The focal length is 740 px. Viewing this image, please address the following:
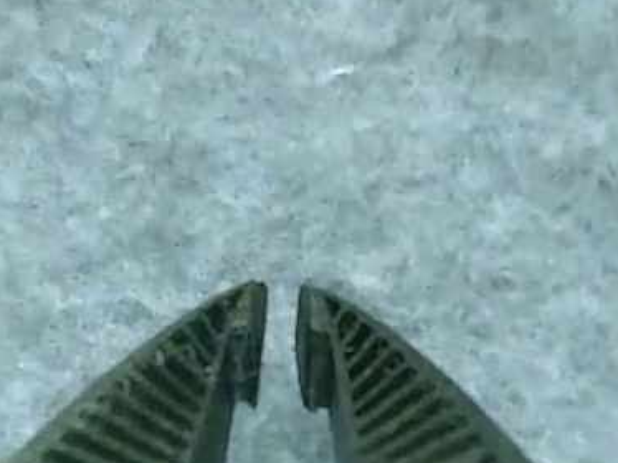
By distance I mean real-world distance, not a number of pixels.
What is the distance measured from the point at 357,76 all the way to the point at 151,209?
4.7 centimetres

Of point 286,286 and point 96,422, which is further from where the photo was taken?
point 286,286

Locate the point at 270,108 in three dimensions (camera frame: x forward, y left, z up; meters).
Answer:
(0.142, 0.007, 0.024)

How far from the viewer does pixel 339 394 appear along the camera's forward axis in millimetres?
104

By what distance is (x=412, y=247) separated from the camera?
0.448ft

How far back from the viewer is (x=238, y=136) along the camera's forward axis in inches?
5.60

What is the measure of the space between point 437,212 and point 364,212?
0.013 meters

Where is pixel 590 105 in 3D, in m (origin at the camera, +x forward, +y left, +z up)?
(0.134, -0.052, 0.023)

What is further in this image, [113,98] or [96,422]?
[113,98]

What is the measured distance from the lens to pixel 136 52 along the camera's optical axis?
14.6 cm

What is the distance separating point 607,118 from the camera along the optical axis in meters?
0.133

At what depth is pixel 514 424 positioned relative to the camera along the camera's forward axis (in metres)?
0.133

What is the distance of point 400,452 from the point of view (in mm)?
92

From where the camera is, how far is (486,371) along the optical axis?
133 mm

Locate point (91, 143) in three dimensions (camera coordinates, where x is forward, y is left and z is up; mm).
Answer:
(146, 42, 17)

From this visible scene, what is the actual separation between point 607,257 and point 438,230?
0.030m

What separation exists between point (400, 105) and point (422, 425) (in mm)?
64

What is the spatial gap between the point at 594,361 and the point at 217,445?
0.068 m

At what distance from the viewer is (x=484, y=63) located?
0.137 m

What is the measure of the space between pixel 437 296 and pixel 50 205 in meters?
0.076
